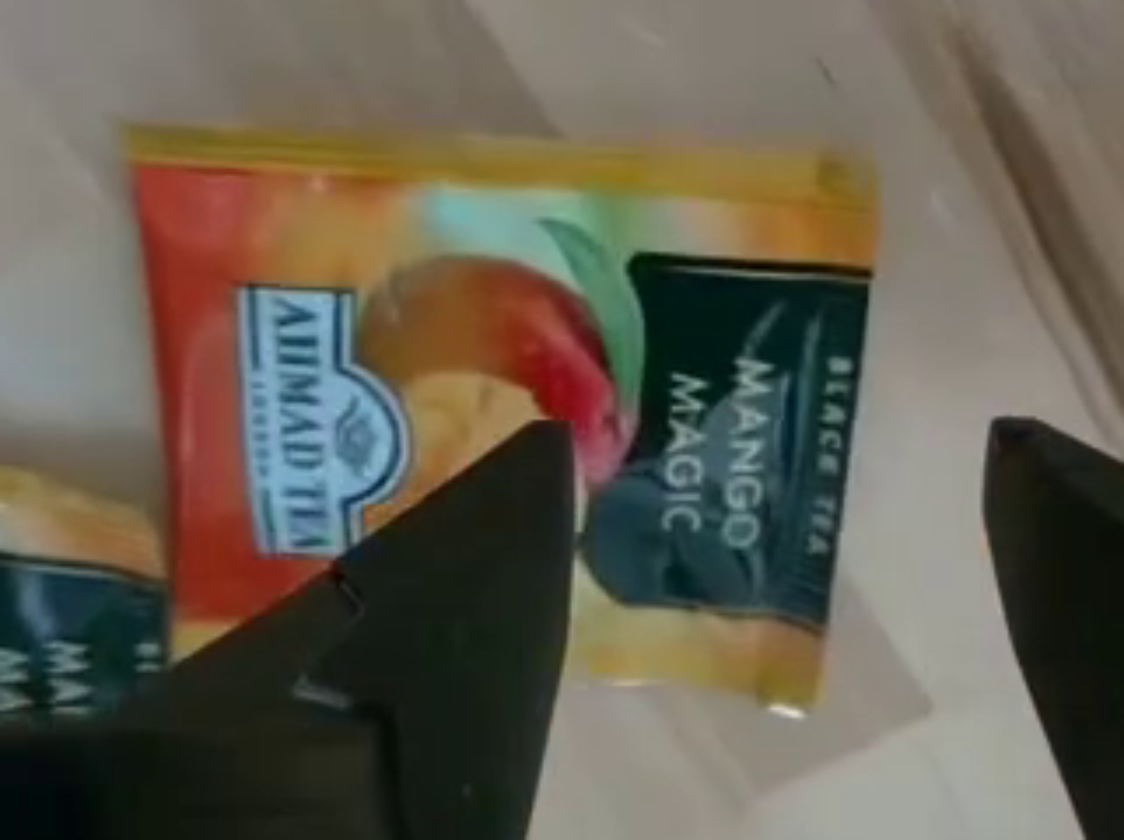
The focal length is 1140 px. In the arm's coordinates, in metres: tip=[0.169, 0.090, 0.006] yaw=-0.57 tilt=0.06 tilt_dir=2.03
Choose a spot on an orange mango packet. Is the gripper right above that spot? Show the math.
Orange mango packet: at (414, 292)
Going straight down, the gripper lands at: (799, 424)
Offset right in the picture ~ -0.040 m
Offset up in the picture ~ 0.015 m
Picture right, in the arm's axes = (cos(yaw), sin(yaw)) = (cos(-0.57), sin(-0.57)) = (0.842, -0.540)
Picture up, in the arm's axes = (-sin(yaw), cos(yaw)) = (0.540, 0.842)
Move = offset right * picture right + offset up * picture up = -0.040 * (0.842, -0.540) + 0.015 * (0.540, 0.842) = (-0.026, 0.034) m
Target = tip + move = (0.169, 0.090) + (-0.026, 0.034) = (0.143, 0.124) m
Length of the move = sqrt((-0.026)**2 + 0.034**2) = 0.043 m
Lined up (within 0.02 m)? 0.043 >= 0.02, so no
